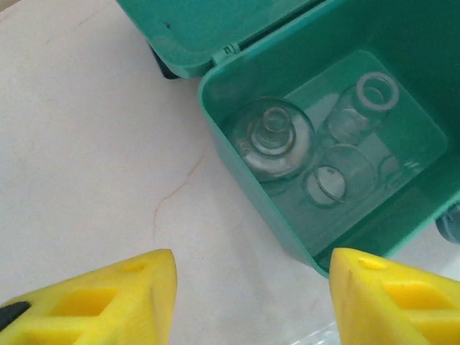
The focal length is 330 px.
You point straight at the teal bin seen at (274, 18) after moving 1.6 centimeters to the right and 4.9 centimeters up.
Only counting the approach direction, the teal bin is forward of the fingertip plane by 18.5 centimeters.
